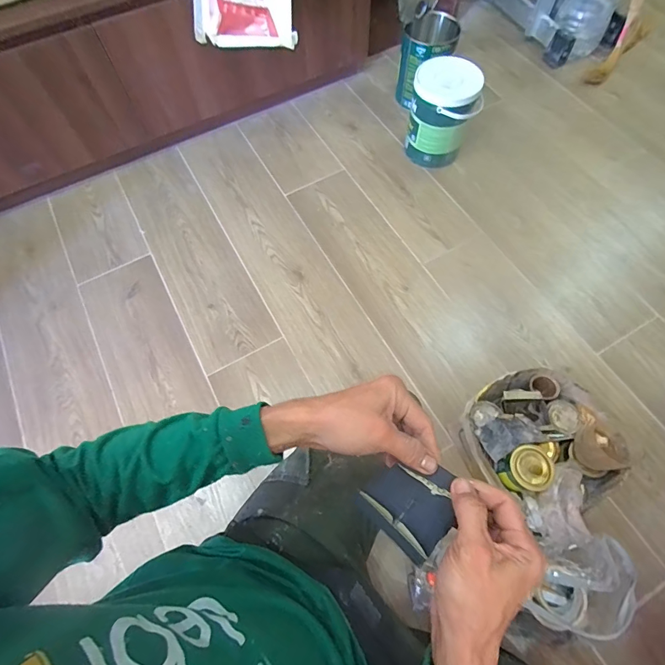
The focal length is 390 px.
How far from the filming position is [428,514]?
1.059 ft

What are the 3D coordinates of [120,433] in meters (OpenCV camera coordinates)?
(-0.190, 0.090, 0.347)

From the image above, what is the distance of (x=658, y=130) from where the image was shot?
1.057m

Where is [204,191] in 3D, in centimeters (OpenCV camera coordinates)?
(-37.2, -41.1, 112.3)

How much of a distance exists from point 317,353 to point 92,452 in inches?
24.20

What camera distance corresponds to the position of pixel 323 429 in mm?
332

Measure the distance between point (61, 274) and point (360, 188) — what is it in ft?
2.782

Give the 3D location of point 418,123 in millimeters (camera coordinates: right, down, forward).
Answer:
(232, -565, 1047)

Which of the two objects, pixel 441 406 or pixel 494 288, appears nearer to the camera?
pixel 441 406

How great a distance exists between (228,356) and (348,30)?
1039 mm

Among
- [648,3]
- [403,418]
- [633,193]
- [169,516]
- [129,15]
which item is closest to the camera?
[403,418]

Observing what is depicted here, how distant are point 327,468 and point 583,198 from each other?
101.6cm

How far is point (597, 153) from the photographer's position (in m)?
1.090

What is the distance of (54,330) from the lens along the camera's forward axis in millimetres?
957

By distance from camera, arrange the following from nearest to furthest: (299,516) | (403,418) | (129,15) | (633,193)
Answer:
(403,418)
(299,516)
(129,15)
(633,193)

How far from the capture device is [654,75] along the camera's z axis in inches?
48.04

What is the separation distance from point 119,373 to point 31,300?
333 mm

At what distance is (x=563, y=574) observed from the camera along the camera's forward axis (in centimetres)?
59.0

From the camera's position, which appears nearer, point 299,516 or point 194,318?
point 299,516

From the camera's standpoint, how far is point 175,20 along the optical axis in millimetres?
921

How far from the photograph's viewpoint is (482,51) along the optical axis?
1.324 m

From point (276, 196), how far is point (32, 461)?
95.1 cm

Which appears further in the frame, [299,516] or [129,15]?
[129,15]
